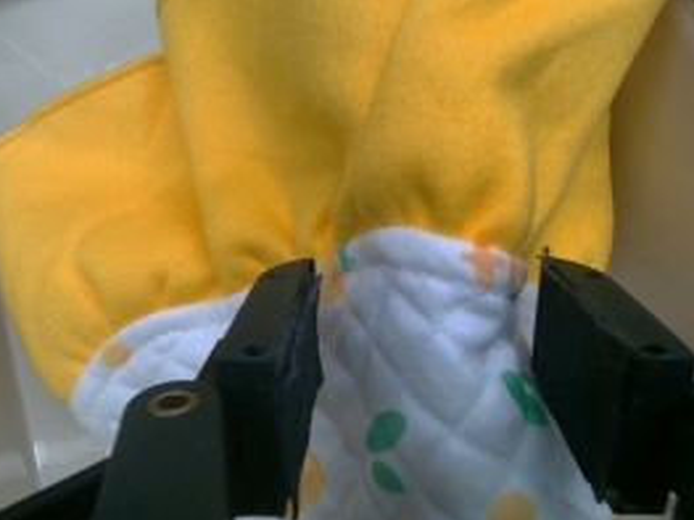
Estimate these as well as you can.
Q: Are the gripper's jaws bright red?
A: No, the gripper's jaws are black.
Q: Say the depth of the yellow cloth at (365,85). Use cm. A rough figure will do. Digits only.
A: 10
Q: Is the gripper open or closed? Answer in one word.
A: Open
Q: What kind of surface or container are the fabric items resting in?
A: They appear to be in a smooth, pale container or on a pale, shiny surface.
